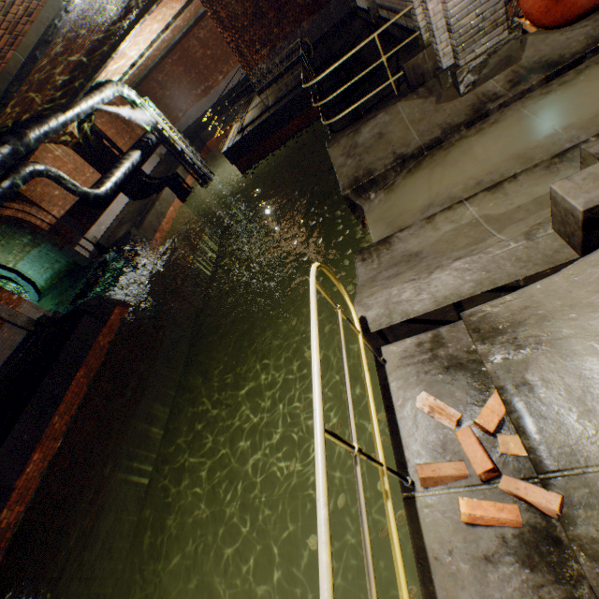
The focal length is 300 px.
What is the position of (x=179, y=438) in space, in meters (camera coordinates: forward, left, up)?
(10.94, 4.39, -5.08)

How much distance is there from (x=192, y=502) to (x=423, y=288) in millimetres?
10304

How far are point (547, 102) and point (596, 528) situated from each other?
482 centimetres

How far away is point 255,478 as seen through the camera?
8.92 m

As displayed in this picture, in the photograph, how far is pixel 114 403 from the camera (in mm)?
10016

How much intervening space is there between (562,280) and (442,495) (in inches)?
69.7

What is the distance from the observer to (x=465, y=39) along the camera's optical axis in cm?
440

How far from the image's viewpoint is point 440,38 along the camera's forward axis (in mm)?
4609

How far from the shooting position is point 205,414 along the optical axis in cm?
1137

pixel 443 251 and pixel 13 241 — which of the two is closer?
pixel 443 251

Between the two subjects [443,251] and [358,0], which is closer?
[443,251]

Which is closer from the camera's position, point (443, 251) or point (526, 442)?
point (526, 442)

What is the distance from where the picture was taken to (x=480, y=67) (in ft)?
14.9

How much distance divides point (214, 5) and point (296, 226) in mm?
9120

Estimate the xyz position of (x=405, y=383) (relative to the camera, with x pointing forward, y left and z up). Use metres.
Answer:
(2.62, -0.93, -0.73)

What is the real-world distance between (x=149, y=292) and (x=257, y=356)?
570 centimetres

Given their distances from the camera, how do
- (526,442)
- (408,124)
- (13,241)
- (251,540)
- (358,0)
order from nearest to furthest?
(526,442) < (408,124) < (251,540) < (358,0) < (13,241)

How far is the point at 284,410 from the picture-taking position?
32.7 ft

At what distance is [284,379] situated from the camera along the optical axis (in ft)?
35.3

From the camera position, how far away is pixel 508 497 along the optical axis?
184cm

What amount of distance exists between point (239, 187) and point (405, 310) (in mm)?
23978

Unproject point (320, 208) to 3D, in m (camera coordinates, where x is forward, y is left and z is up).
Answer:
(14.99, -1.05, 4.57)

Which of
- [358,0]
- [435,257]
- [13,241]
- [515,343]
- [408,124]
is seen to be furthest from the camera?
[13,241]
